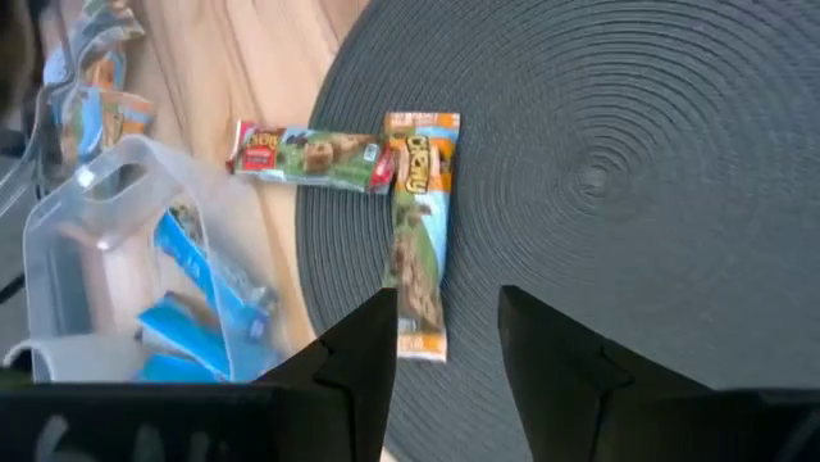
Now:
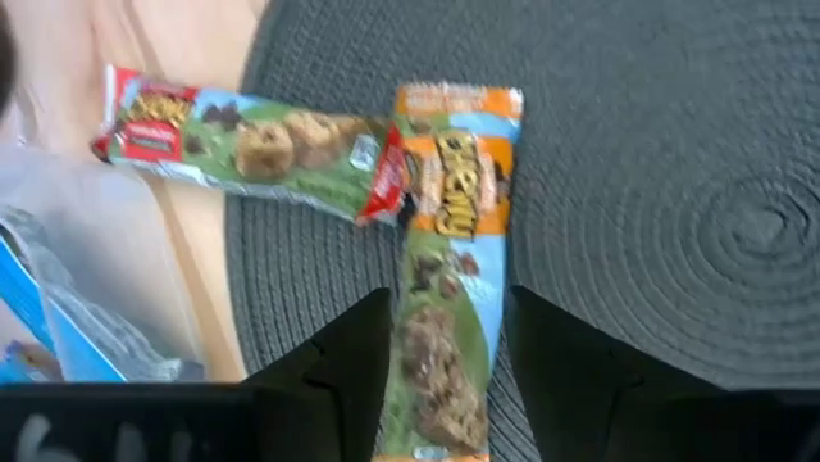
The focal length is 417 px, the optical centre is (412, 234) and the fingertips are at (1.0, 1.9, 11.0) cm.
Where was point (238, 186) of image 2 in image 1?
[304, 179]
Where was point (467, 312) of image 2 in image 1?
[423, 234]
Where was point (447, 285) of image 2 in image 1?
[412, 219]
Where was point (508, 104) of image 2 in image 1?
[449, 121]
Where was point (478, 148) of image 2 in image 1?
[430, 143]
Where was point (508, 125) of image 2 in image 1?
[448, 131]
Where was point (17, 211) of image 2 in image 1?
[179, 206]
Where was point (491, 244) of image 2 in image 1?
[437, 196]
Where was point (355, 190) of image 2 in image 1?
[365, 172]
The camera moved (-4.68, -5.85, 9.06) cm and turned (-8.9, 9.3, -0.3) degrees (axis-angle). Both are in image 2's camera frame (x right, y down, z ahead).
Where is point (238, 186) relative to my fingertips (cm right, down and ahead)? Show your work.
Same point in image 1: (304, 179)
Lens distortion: small
With the camera's turn undone = (304, 179) rotated by (8.9, -9.3, 0.3) degrees = (223, 105)
Parallax in y = 105 − 186 = -81 px
Pixels from centre = 105 − 234 = -129 px
Depth = (focal length × move down − pixels from centre × move ahead) / parallax = (417 × (-5.85) − (-129) × 9.06) / (-81) = (-2439.45 − (-1168.74)) / (-81) = -1270.71 / (-81) = 15.7 cm
Right of the camera = (x − centre x) × depth / focal length = (238 − 412) × 15.7 / 417 = -6.6 cm
Down from the camera = (y − centre y) × depth / focal length = (186 − 234) × 15.7 / 417 = -1.8 cm
From the fingertips = (right, down, depth) − fingertips = (-6.6, -1.8, 15.7) − (1.0, 1.9, 11.0) = (-7.6, -3.7, 4.7) cm
Between the fingers? no
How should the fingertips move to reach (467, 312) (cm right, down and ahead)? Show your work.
Same point in image 1: (423, 234)
Lens distortion: small
With the camera's turn undone = (423, 234) rotated by (8.9, -9.3, 0.3) degrees = (355, 168)
Parallax in y = 168 − 312 = -144 px
Pixels from centre = 168 − 234 = -66 px
Depth = (focal length × move down − pixels from centre × move ahead) / parallax = (417 × (-5.85) − (-66) × 9.06) / (-144) = (-2439.45 − (-597.96)) / (-144) = -1841.49 / (-144) = 12.8 cm
Right of the camera = (x − centre x) × depth / focal length = (467 − 412) × 12.8 / 417 = 1.7 cm
Down from the camera = (y − centre y) × depth / focal length = (312 − 234) × 12.8 / 417 = 2.4 cm
From the fingertips = (right, down, depth) − fingertips = (1.7, 2.4, 12.8) − (1.0, 1.9, 11.0) = (0.7, 0.5, 1.8) cm
Between the fingers? no
